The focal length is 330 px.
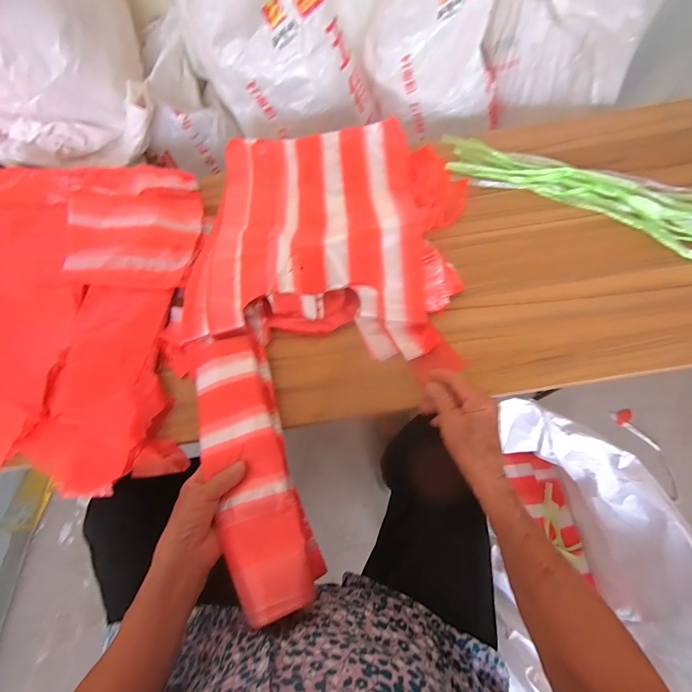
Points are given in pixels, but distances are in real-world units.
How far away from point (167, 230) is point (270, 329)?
9.64 inches

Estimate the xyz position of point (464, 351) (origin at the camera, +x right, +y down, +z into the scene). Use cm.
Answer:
(16.2, 0.7, 45.8)

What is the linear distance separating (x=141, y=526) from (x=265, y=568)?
0.23 m

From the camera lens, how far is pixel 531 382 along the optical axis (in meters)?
0.44

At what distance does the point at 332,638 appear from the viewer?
0.30 meters

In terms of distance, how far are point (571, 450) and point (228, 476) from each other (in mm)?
495

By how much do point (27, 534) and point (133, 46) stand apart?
109.0 cm

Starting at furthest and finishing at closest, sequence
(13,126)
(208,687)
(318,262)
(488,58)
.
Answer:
(488,58)
(13,126)
(318,262)
(208,687)

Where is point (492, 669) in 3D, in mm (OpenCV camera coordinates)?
(155, 342, 354)

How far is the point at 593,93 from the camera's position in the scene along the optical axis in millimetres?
662

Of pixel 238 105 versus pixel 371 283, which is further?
pixel 238 105

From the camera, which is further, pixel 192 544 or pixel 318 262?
pixel 318 262

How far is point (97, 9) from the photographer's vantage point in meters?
0.56

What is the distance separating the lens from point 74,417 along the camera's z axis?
425 mm

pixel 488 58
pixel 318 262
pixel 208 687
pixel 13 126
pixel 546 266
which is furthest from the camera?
pixel 488 58

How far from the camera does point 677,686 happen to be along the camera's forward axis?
1.288ft

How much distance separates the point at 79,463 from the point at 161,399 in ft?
0.39

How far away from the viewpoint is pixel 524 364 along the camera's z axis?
1.467 ft

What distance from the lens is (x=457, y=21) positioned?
0.64 m

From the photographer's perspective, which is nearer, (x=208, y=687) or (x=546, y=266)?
(x=208, y=687)

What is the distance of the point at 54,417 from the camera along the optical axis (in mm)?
430

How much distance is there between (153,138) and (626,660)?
0.98 metres

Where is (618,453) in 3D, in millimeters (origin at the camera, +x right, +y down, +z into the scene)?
(374, 148, 461)
